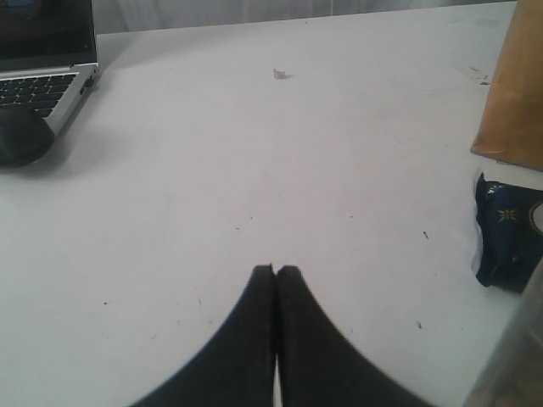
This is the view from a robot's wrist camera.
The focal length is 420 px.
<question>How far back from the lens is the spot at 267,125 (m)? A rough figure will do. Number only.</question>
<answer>0.43</answer>
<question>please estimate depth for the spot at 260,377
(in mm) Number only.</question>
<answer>66</answer>
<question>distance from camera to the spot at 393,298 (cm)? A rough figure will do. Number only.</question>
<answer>26</answer>
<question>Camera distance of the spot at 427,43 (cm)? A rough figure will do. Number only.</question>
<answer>55</answer>
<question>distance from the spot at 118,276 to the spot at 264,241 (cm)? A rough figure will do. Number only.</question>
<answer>10</answer>
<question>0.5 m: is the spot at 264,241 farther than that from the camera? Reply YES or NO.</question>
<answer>NO</answer>
